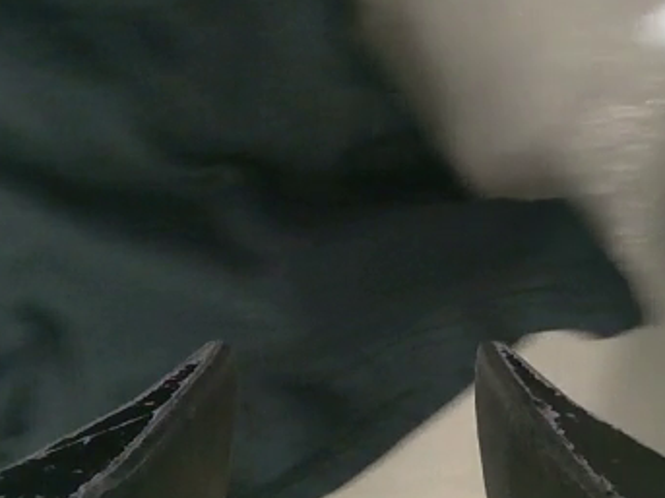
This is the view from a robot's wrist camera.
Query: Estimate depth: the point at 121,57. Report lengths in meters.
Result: 0.198 m
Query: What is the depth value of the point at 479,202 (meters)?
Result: 0.200 m
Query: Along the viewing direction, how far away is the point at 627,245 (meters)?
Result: 0.197 m
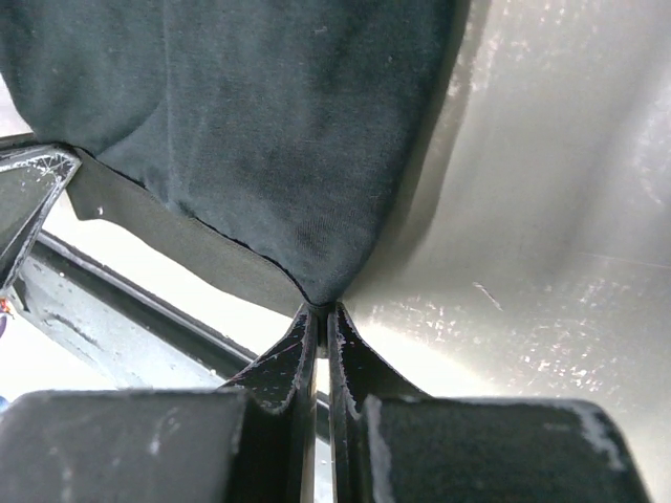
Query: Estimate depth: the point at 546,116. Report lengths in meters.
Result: 0.089 m
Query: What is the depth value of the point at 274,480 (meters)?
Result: 0.047 m
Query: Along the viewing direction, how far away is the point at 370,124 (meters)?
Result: 0.105 m
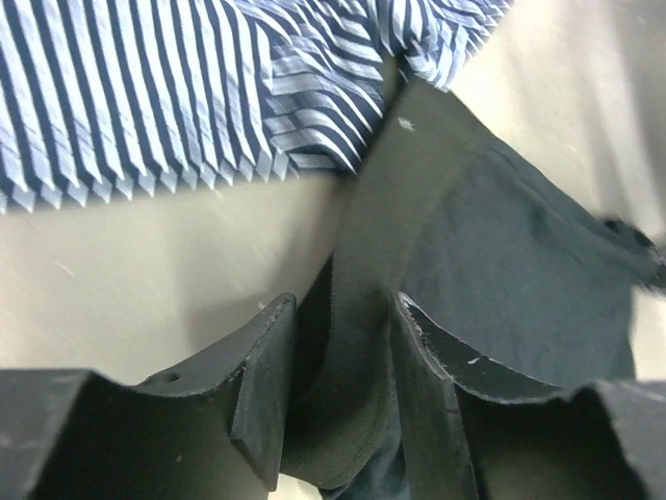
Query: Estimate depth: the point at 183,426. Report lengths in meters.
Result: 0.050 m
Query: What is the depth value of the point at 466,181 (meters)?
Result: 0.182 m
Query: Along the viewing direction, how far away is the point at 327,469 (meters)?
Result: 0.139 m
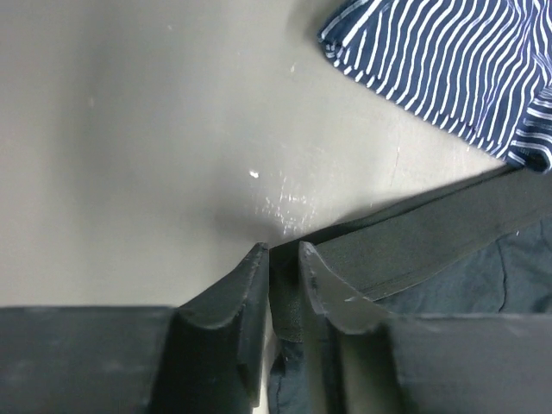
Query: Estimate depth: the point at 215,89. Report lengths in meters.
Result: 0.137 m
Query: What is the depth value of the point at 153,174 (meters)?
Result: 0.134 m
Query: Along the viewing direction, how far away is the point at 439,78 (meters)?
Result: 0.174 m
